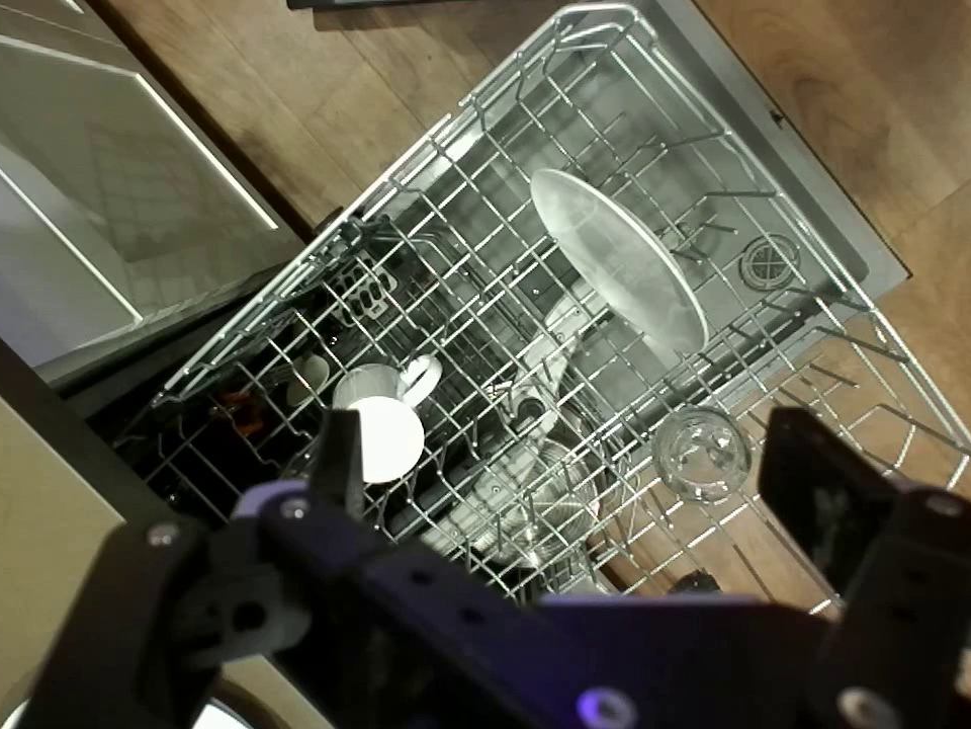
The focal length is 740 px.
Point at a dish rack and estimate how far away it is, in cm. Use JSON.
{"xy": [435, 274], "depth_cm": 72.1}
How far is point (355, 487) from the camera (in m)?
0.135
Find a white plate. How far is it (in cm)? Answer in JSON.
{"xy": [619, 256], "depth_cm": 59.6}
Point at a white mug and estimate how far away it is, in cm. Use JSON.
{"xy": [376, 391], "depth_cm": 65.9}
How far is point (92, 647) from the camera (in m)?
0.087
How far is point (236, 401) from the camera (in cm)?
77.8
